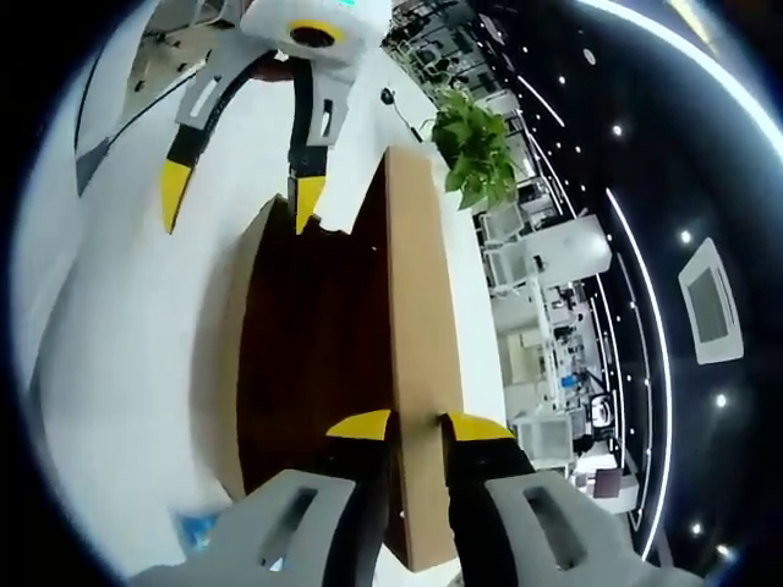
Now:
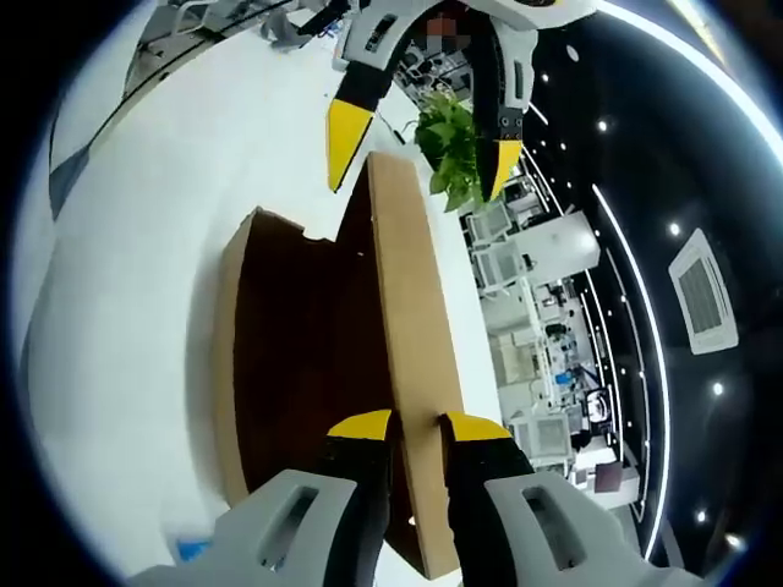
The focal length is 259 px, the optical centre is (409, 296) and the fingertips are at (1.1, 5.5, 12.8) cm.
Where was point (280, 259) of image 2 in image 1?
[296, 250]
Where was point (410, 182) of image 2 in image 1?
[425, 180]
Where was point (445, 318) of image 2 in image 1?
[452, 318]
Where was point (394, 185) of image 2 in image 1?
[409, 182]
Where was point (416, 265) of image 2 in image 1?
[425, 264]
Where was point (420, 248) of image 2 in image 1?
[430, 246]
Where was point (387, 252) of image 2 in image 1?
[397, 249]
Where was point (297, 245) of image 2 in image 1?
[313, 236]
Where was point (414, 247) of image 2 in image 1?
[424, 245]
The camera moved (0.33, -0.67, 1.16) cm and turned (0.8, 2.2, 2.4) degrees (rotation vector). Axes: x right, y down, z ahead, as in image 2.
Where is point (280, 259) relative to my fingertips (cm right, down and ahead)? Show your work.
In image 1: (296, 250)
Lens distortion: small
Without the rotation = (296, 250) rotated by (-0.8, -2.2, -2.4) degrees = (282, 258)
Disparity in x = 282 - 280 = 2 px, too small to triangulate
Depth by eye ≈ 27.6 cm
Right of the camera ≈ -15.2 cm
Down from the camera ≈ -4.4 cm
From the fingertips = (right, down, depth) - fingertips = (-15.2, -4.4, 27.6) - (1.1, 5.5, 12.8) = (-16.3, -9.9, 14.8) cm
Between the fingers? no
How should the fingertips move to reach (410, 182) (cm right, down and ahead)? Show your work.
In image 1: (425, 180)
Lens distortion: small
Without the rotation = (425, 180) rotated by (-0.8, -2.2, -2.4) degrees = (410, 184)
Disparity in y = 184 - 182 = 2 px, too small to triangulate
Depth by eye ≈ 17.6 cm
Right of the camera ≈ 0.1 cm
Down from the camera ≈ -8.4 cm
From the fingertips = (right, down, depth) - fingertips = (0.1, -8.4, 17.6) - (1.1, 5.5, 12.8) = (-1.0, -13.9, 4.8) cm
Between the fingers? no
